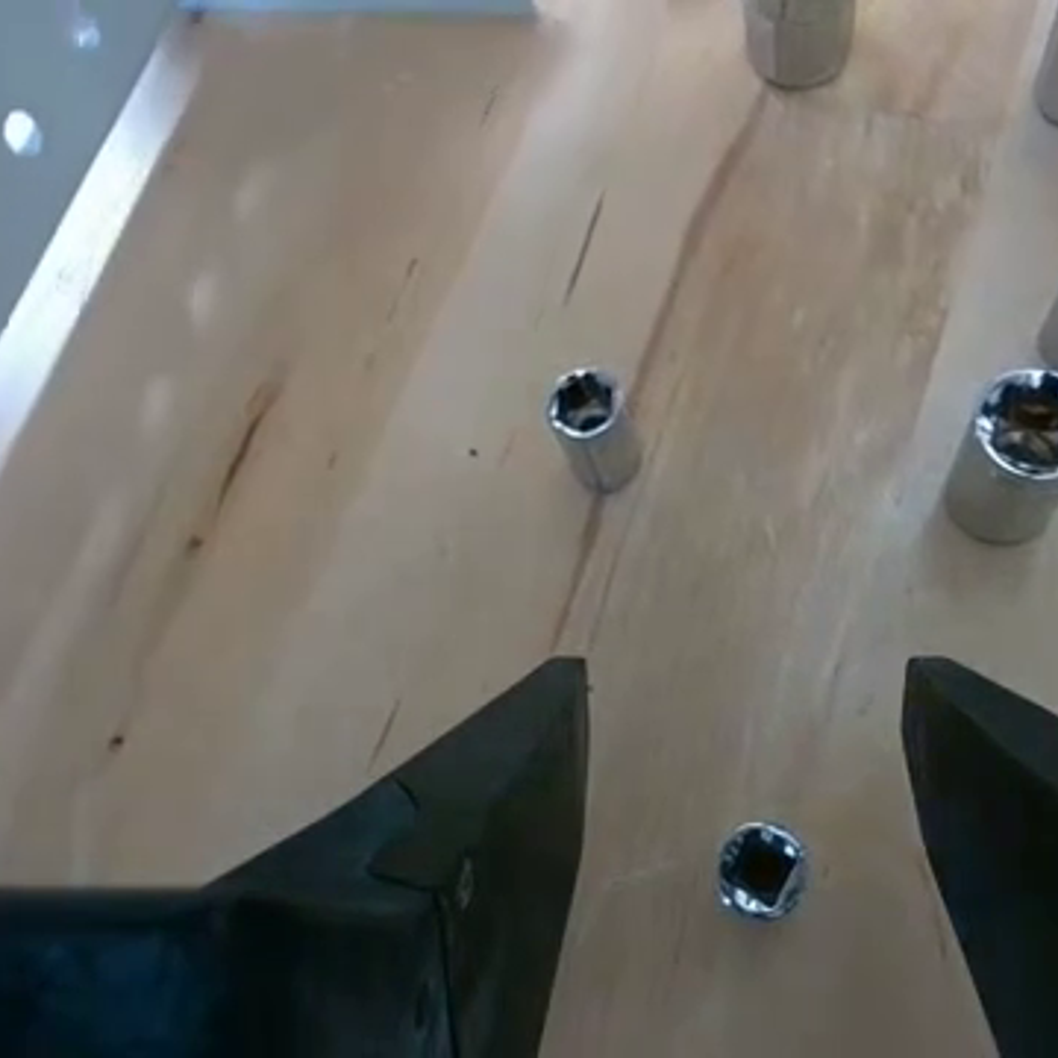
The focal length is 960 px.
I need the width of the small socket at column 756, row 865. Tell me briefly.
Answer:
Somewhere near 0.010 m.
